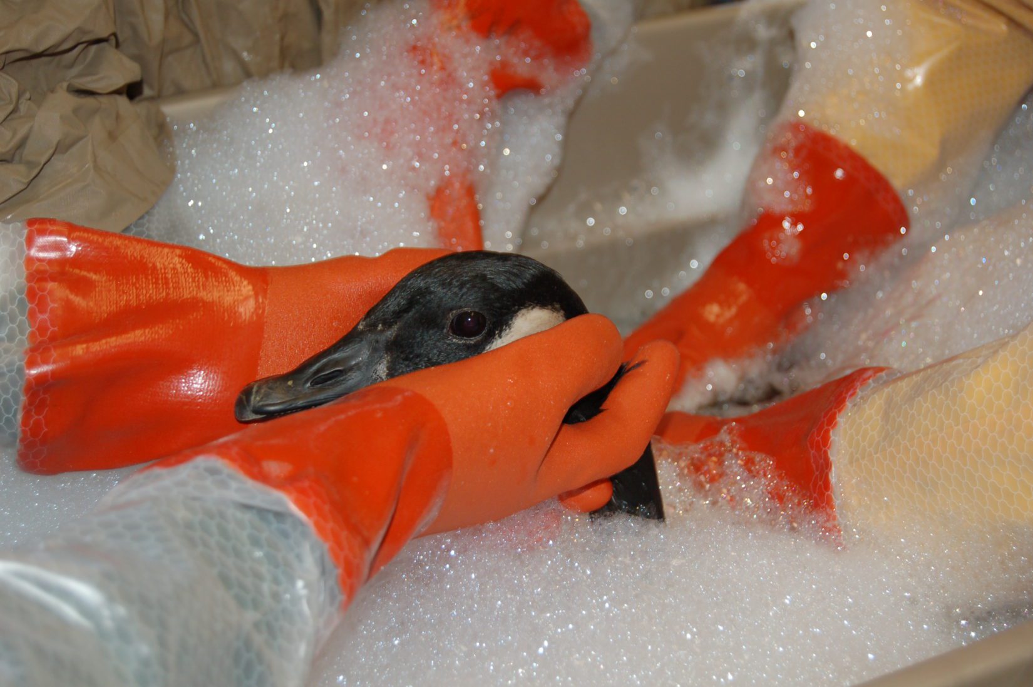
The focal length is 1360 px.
camera depth of the spot at pixel (x=849, y=484) ... 22.2 in
front-most of the orange glove textured grip at (x=459, y=431), the spot at pixel (x=657, y=366) ... The orange glove textured grip at (x=459, y=431)
range to the spot at pixel (x=89, y=243) ... 21.2 in
depth at the spot at pixel (x=92, y=49) ... 26.3 in
